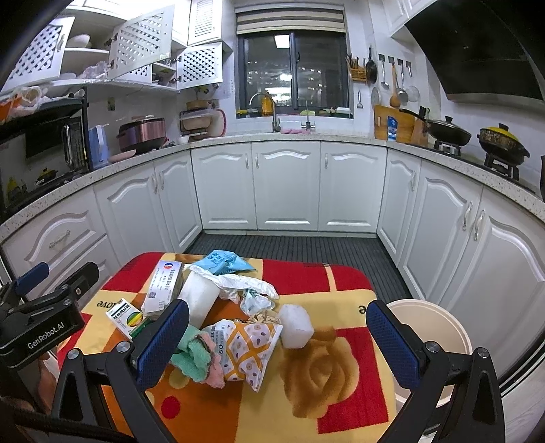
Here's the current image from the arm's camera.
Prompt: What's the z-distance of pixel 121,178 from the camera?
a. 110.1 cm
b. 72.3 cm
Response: b

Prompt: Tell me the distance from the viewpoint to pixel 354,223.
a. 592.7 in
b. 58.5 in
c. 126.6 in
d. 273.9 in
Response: b

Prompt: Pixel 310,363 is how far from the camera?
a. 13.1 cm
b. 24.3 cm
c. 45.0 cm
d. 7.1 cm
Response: b

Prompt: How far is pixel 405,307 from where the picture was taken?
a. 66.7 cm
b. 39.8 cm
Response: b

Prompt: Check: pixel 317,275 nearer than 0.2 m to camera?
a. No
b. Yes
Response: a

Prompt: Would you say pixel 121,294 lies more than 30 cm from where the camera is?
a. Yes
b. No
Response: a

